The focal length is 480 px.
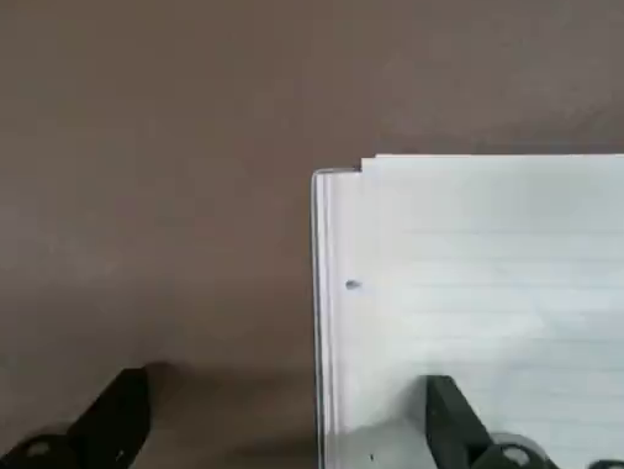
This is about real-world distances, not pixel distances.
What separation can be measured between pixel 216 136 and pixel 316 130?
0.031 metres

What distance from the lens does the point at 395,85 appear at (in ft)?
0.481

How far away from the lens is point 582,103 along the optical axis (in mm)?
145

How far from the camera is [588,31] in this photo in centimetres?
14.4

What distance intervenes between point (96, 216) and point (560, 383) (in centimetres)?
15.0

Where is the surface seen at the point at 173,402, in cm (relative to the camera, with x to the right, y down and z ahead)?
(-4.3, 5.3, 15.1)

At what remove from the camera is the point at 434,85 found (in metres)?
0.146

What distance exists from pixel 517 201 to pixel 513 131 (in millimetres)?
23

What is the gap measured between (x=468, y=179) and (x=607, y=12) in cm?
6.9

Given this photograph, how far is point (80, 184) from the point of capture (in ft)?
0.493

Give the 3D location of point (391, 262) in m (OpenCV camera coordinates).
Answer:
(0.024, 0.008, 0.143)

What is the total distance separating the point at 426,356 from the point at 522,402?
32mm

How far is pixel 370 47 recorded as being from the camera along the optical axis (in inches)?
5.78

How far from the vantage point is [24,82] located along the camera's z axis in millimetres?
150

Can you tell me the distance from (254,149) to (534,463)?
0.357 ft

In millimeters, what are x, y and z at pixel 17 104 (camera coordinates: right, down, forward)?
(-93, -41, 150)

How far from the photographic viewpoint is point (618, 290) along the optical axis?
0.461ft

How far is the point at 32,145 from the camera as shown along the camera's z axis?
0.494 ft
